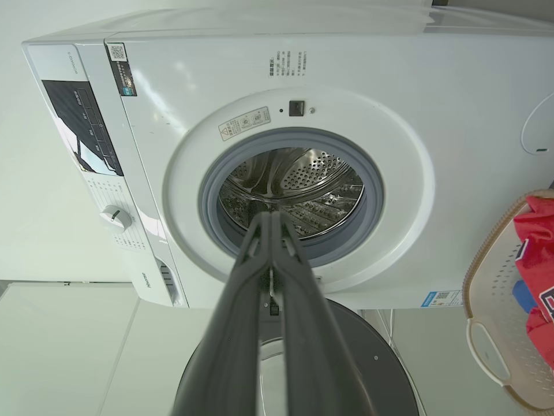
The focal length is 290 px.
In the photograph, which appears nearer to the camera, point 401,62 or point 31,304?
point 401,62

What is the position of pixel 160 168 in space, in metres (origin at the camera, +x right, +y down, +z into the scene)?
(-0.186, -0.063, 0.445)

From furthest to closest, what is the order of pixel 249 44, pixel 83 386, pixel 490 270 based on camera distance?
pixel 83 386 → pixel 490 270 → pixel 249 44

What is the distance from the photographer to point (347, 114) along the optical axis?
0.418 m

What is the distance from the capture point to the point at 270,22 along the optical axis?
0.412 metres

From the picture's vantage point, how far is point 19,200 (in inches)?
42.90

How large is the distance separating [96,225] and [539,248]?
138.8 cm

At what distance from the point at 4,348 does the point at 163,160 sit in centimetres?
139.3

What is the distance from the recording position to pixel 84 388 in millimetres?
1029

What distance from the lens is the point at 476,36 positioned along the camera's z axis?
342mm

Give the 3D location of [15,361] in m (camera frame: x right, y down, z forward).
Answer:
(-1.071, 0.633, 1.091)

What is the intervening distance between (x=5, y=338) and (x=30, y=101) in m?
1.050

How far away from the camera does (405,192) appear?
50.9 cm

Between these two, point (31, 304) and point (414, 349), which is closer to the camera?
point (414, 349)

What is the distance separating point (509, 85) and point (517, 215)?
186 mm

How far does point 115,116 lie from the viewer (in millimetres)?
391

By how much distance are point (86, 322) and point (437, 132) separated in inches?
59.48

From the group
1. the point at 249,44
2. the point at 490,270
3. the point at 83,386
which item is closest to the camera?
the point at 249,44

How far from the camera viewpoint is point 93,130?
1.347 ft

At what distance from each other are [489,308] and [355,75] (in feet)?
1.620

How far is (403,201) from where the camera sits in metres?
0.523

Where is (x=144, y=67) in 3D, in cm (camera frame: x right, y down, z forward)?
(-16.7, -17.7, 35.0)

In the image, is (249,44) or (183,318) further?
(183,318)
